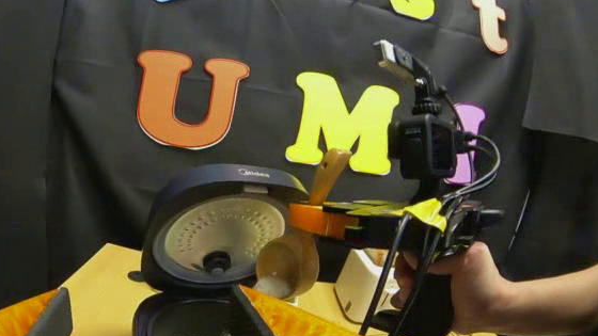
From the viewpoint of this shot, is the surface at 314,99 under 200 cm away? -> yes
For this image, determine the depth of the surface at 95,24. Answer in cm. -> Approximately 74.6 cm.
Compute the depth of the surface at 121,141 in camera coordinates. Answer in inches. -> 32.9 in from the camera.
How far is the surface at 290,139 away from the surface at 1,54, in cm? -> It comes to 81.6 cm.
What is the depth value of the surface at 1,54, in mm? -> Somewhere near 528 mm.
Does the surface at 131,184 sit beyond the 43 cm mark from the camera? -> yes
